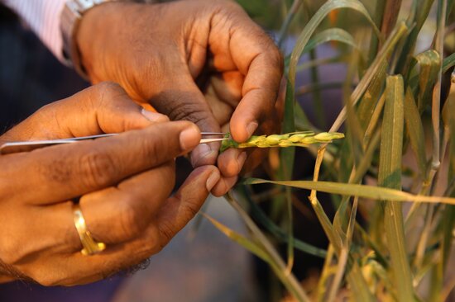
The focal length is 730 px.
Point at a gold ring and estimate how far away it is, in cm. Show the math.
Pixel: (85, 234)
Opposite edges: (73, 204), (94, 253)
Apparent span = sqrt((94 - 73)^2 + (253 - 204)^2) = 53 px
Physical span: about 2.1 cm
Distance from the camera = focal length * physical span / apparent span = 730 * 2.1 / 53 = 28.9 cm
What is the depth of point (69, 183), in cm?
27.5
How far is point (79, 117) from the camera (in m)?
0.304
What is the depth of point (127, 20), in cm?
40.2
